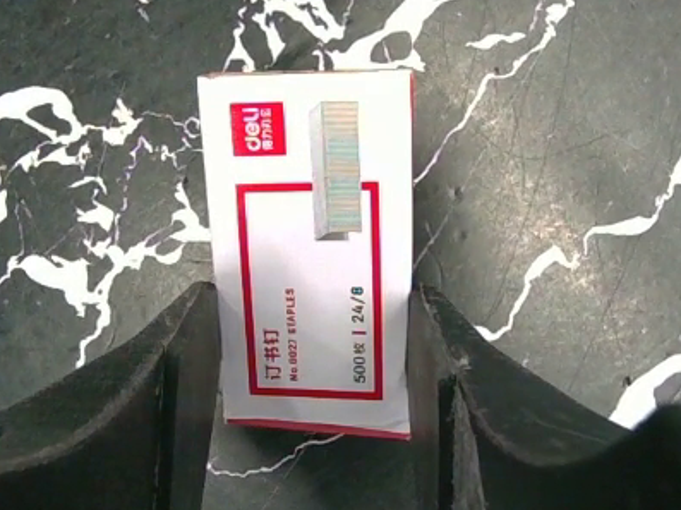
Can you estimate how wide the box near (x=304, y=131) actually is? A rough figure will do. 4 centimeters
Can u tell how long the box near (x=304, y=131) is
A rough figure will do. 7 centimeters
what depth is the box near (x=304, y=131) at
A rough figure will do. 13 centimeters
